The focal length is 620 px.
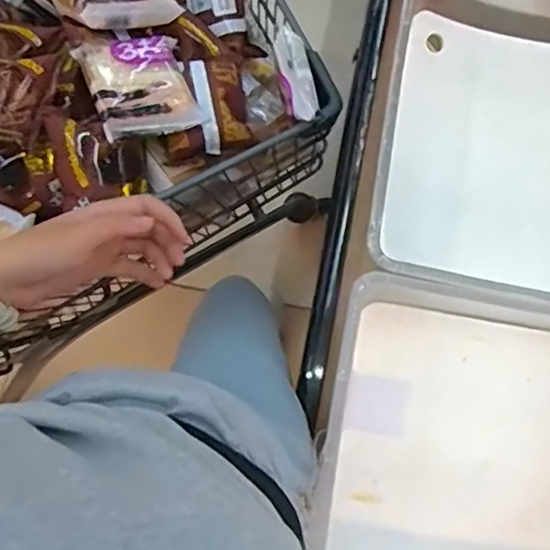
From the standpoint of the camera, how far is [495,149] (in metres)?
0.62

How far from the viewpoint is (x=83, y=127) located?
2.067 ft

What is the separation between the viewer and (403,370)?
1.874ft

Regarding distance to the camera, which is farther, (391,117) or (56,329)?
(56,329)

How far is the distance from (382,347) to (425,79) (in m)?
0.28

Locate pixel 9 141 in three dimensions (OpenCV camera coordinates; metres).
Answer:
(-0.264, -0.135, 0.631)

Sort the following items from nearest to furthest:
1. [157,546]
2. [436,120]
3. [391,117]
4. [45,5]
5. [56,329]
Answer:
[157,546] → [391,117] → [436,120] → [45,5] → [56,329]

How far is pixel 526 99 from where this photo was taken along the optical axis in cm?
61.2

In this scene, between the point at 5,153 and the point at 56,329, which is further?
the point at 56,329

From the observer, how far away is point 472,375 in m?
0.57

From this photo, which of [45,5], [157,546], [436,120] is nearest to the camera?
[157,546]

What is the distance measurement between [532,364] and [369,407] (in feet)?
0.51

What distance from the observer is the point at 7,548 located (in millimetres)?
222

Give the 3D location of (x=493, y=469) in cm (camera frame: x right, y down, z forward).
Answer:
(19.4, 17.0, 55.4)

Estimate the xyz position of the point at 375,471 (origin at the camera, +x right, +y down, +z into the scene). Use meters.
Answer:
(0.090, 0.170, 0.561)

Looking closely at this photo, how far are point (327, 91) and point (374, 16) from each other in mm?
103

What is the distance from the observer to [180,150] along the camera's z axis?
0.65 m

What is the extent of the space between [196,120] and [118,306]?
1.397 feet

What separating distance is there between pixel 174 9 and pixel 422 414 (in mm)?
499

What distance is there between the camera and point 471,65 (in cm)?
61.2

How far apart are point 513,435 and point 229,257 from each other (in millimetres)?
792

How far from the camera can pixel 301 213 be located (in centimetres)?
125.8

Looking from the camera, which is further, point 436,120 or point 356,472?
point 436,120
